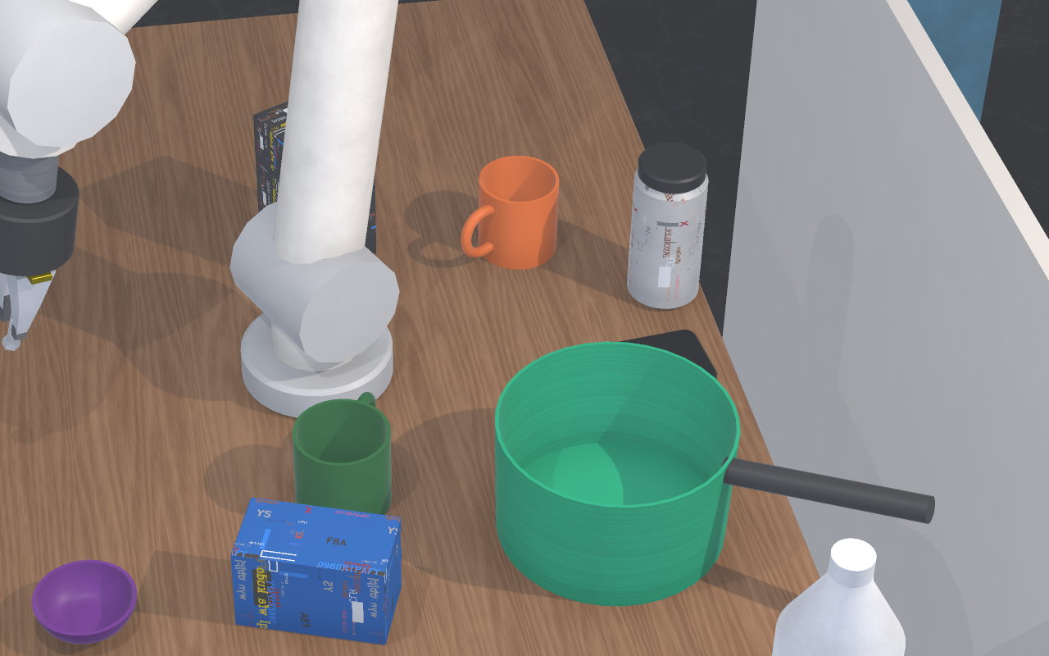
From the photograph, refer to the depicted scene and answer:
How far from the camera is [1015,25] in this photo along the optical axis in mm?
4315

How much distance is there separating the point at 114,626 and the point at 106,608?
0.051m

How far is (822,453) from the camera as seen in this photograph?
272.0 centimetres

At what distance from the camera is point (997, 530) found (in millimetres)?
2202

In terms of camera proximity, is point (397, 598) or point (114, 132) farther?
point (114, 132)

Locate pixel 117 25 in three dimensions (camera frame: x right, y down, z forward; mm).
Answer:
(-295, -219, 1769)

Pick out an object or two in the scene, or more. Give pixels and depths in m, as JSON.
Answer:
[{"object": "mug", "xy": [342, 444], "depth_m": 2.087}]

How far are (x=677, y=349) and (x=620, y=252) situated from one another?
0.159m

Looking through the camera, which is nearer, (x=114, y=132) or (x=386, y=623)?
(x=386, y=623)

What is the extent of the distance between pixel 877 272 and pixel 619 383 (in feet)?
1.547

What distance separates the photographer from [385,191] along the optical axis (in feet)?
7.897

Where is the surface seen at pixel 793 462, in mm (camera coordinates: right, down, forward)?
(313, 156, 2839)

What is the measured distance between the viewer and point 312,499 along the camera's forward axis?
203.1cm

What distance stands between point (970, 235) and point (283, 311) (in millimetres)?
617

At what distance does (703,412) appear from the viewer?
2.060 meters

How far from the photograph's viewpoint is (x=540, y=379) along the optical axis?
2057 mm

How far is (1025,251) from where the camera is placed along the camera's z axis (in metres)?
2.062

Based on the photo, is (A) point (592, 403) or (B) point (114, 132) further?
(B) point (114, 132)
